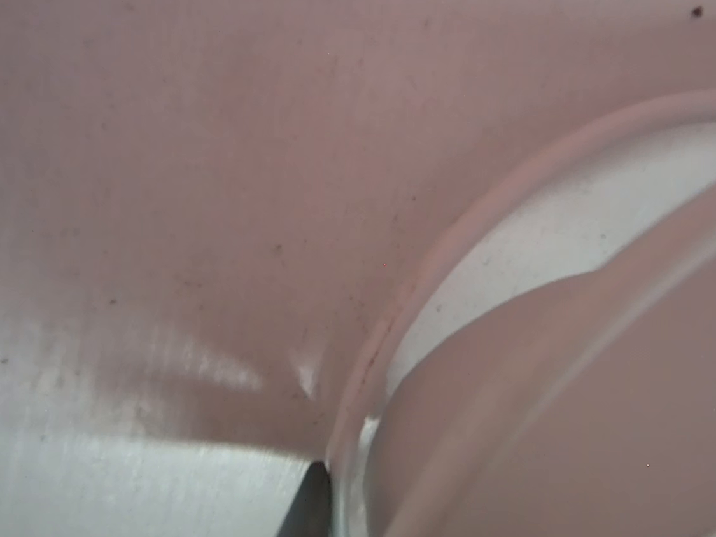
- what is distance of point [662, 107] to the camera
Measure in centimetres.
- Estimated at 9.4 centimetres.
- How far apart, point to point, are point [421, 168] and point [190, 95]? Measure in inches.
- The distance is about 1.7 inches.
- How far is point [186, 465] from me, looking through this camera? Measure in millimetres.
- Estimated at 96 millimetres.
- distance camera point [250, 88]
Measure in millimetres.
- Estimated at 69 millimetres.
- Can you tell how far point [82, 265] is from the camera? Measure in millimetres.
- I'd say 73 millimetres.
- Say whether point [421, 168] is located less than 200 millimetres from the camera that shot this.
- yes
